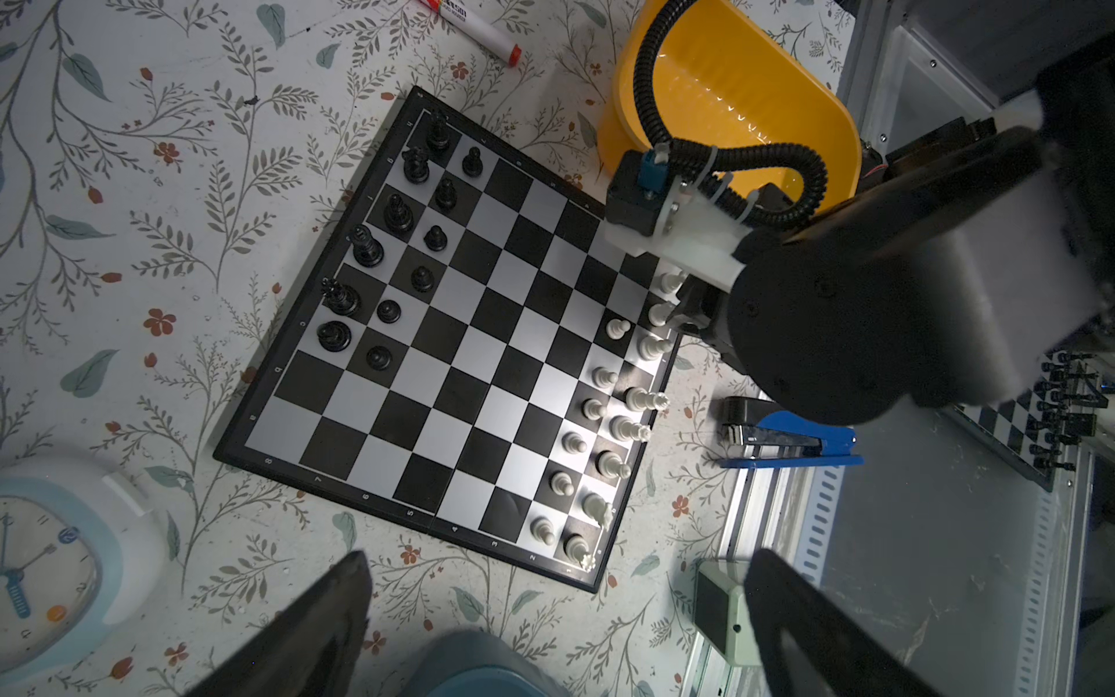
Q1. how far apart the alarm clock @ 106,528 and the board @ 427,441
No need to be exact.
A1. 7 inches

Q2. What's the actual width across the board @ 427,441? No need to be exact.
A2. 10 inches

